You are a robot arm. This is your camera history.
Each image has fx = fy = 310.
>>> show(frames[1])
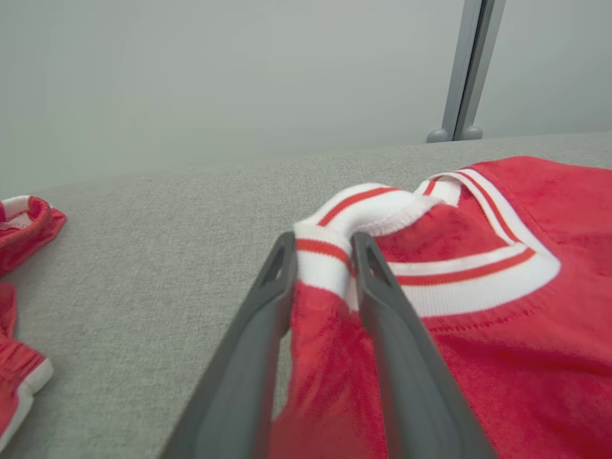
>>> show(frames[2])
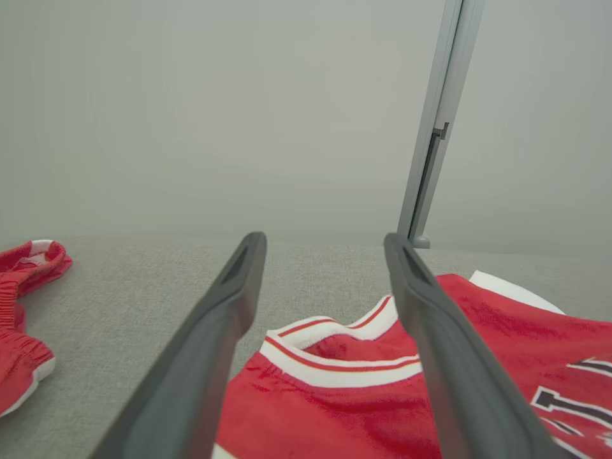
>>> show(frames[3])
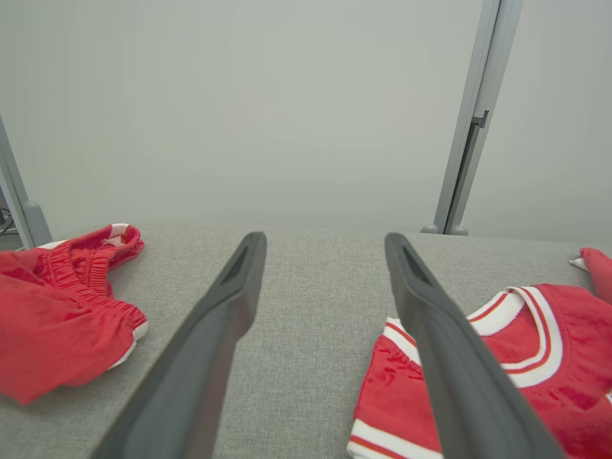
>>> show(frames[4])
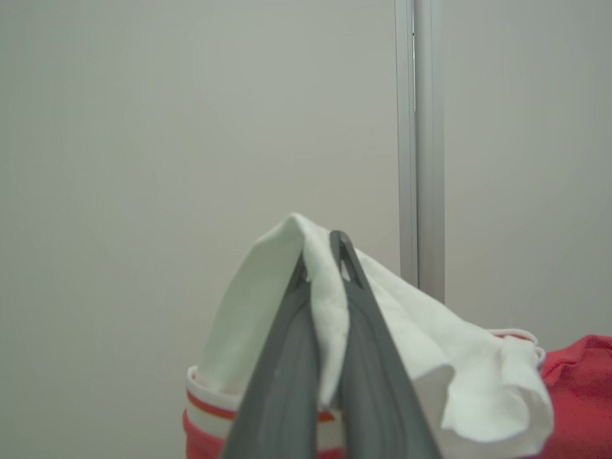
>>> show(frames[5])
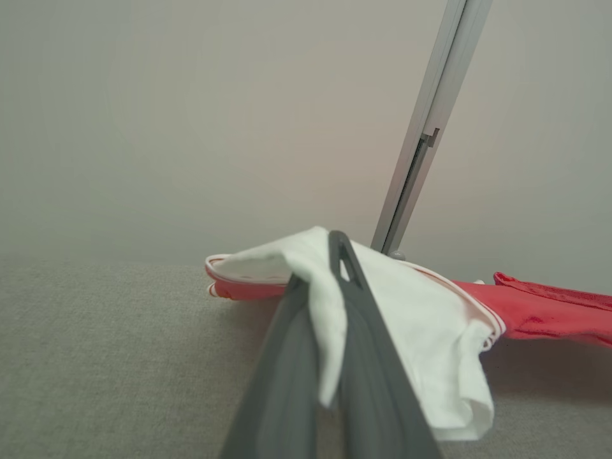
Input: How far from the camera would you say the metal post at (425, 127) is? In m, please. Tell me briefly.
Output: 0.526 m, roughly.
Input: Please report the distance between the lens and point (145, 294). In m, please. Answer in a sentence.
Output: It's about 0.272 m away.
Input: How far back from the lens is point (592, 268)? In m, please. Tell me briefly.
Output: Roughly 0.690 m.
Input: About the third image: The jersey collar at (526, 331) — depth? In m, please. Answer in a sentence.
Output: I'd say 0.240 m.
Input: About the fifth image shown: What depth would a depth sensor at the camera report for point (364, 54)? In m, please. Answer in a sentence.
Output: The camera is 0.464 m from point (364, 54).
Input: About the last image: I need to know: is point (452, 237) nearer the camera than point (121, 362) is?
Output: Nope
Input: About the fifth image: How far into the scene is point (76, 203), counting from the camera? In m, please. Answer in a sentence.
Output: It's roughly 0.565 m from the lens.
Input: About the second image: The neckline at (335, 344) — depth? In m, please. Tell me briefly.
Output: Depth: 0.235 m.
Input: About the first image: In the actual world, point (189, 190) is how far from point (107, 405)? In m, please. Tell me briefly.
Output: Approximately 0.184 m.
